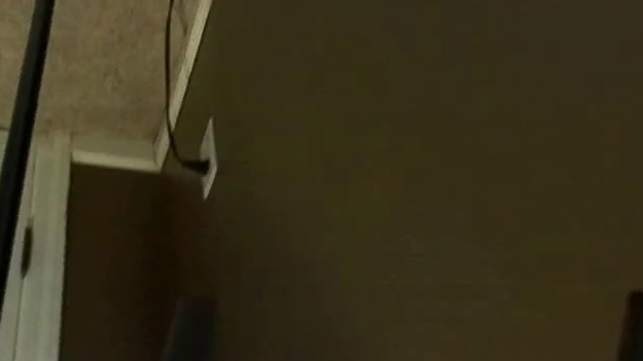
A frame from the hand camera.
(1) Which of the point at (216, 232) and the point at (107, 19) is at the greater distance from the camera? Format: JSON
Solution: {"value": "point at (107, 19)"}
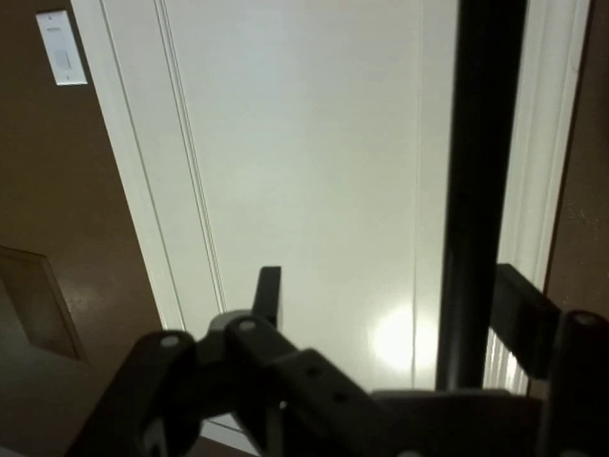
(2) Which of the point at (423, 305) and the point at (608, 59) is at the greater distance from the camera? Format: JSON
Solution: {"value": "point at (423, 305)"}
